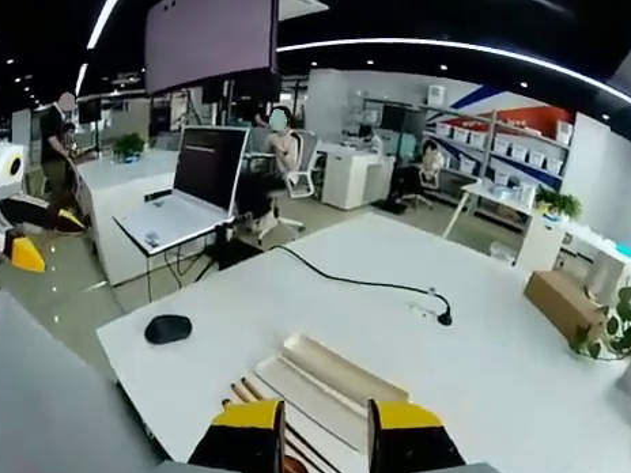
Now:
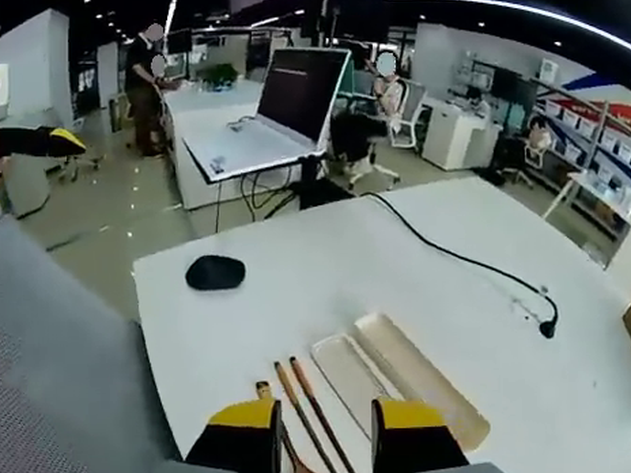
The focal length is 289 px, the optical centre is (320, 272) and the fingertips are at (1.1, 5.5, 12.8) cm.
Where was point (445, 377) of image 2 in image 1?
[363, 369]
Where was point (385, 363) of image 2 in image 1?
[314, 369]
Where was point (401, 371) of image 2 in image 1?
[328, 372]
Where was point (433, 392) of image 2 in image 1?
[356, 381]
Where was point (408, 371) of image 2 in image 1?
[334, 371]
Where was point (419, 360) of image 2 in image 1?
[340, 362]
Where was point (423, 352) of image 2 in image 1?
[341, 356]
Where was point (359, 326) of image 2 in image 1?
[288, 347]
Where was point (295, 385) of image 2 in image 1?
[250, 397]
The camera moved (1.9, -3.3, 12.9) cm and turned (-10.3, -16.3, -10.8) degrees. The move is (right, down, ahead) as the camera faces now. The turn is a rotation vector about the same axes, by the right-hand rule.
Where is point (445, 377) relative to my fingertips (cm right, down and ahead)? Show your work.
In image 1: (363, 369)
Lens distortion: too large to triangulate
Depth by eye ≈ 33.0 cm
Right of the camera ≈ 16.0 cm
Down from the camera ≈ 13.5 cm
From the fingertips = (right, down, depth) - fingertips = (16.0, 13.5, 33.0) - (1.1, 5.5, 12.8) = (14.9, 8.0, 20.2) cm
If I closed now, would that point be between the fingertips? no
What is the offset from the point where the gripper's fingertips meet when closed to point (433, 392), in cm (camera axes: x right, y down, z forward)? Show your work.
In image 1: (356, 381)
Lens distortion: too large to triangulate
Depth by eye ≈ 32.6 cm
Right of the camera ≈ 14.3 cm
Down from the camera ≈ 15.2 cm
From the fingertips = (right, down, depth) - fingertips = (14.3, 15.2, 32.6) - (1.1, 5.5, 12.8) = (13.2, 9.7, 19.8) cm
If I closed now, would that point be between the fingertips? no
